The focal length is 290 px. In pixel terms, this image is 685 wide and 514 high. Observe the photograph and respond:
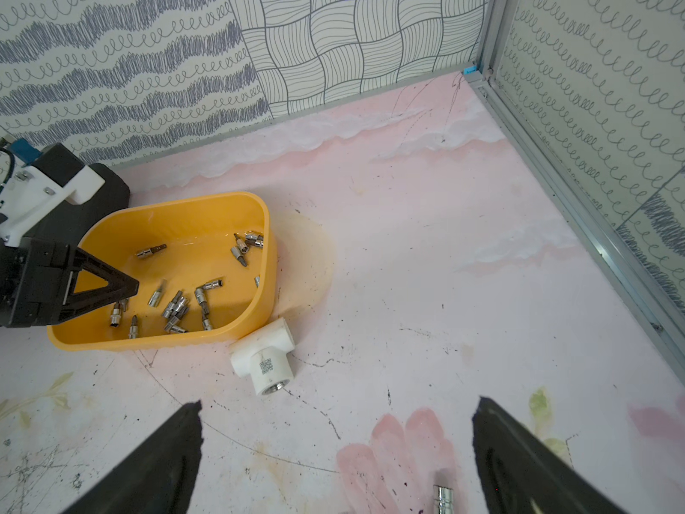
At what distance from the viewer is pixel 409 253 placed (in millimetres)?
347

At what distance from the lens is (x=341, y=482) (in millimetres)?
256

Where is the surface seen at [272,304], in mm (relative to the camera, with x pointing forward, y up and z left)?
(321, -49, 79)

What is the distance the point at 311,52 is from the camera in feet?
1.477

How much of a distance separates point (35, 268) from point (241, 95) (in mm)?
374

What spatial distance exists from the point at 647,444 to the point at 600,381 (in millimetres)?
47

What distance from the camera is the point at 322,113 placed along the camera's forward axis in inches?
19.22

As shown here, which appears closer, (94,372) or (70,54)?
(94,372)

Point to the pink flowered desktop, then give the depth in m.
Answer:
(416, 223), 0.365 m

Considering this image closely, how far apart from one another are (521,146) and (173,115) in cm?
55.4

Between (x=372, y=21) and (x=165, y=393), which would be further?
(x=372, y=21)

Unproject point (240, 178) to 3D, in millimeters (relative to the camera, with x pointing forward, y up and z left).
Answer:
(446, 116, 161)

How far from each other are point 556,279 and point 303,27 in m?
0.456

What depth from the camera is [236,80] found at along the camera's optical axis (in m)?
0.458

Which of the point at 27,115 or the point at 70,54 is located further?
the point at 27,115

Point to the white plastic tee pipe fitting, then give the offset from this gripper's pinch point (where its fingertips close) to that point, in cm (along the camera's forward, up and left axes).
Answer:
(263, 356), offset (18.2, -4.1, 7.4)

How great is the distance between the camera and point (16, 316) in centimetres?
21.8

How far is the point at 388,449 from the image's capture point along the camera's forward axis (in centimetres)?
26.3

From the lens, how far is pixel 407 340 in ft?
0.995
